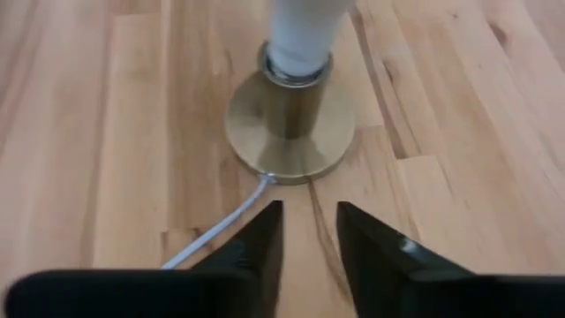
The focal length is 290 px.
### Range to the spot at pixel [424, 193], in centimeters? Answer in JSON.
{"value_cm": 21.0}

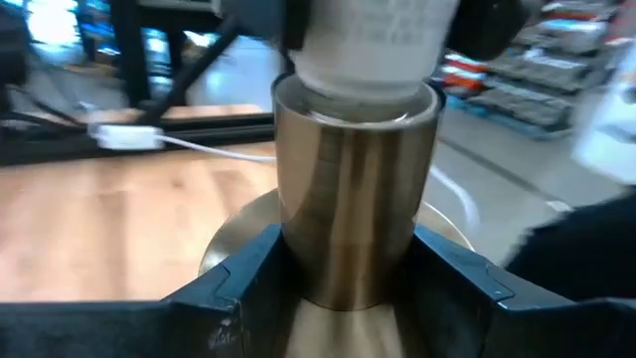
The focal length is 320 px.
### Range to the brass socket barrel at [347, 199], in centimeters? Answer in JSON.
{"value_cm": 6.8}

